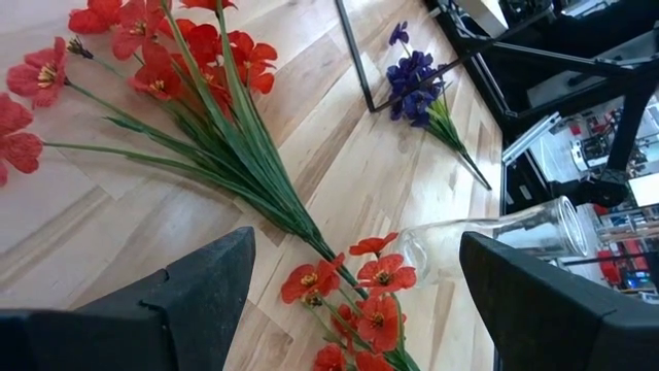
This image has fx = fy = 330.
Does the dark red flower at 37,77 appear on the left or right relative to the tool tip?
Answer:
Left.
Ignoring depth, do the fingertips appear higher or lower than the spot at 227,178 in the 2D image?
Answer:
Lower.
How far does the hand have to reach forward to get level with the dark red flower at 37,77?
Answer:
67 millimeters.
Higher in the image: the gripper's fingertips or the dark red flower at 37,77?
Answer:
The dark red flower at 37,77.
